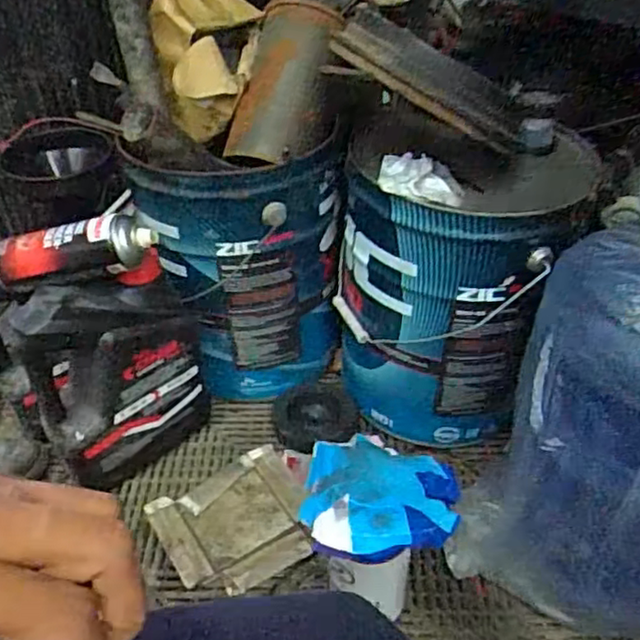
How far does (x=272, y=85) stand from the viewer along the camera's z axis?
31.95 inches

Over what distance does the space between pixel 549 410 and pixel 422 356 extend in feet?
0.784

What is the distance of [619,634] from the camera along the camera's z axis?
694 millimetres

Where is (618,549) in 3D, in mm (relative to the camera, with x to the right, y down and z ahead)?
(280, 216, 618)

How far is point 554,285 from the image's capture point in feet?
2.014

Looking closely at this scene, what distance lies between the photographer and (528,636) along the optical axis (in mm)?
707

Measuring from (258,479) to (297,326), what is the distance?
0.696ft

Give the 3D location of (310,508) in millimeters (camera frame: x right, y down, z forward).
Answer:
(-9, 172, 601)

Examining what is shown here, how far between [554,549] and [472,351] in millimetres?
239

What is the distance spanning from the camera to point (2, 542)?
22.2 cm

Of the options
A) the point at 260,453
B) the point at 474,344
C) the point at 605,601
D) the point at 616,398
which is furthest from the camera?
the point at 260,453

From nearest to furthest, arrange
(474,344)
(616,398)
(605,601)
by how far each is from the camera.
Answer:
(616,398) < (605,601) < (474,344)

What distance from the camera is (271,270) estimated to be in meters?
0.844

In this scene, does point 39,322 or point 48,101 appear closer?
point 39,322

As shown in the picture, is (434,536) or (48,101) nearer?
(434,536)

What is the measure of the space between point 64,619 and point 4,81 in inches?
34.89

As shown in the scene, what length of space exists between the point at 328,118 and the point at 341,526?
45.7 centimetres

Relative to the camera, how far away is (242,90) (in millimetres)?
835

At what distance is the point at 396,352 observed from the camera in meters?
0.815

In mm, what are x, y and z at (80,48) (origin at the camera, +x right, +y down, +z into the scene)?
(-339, -384, 931)

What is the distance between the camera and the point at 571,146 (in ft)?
2.468

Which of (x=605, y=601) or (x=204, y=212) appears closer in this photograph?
(x=605, y=601)

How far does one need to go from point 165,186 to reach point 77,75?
29.7cm
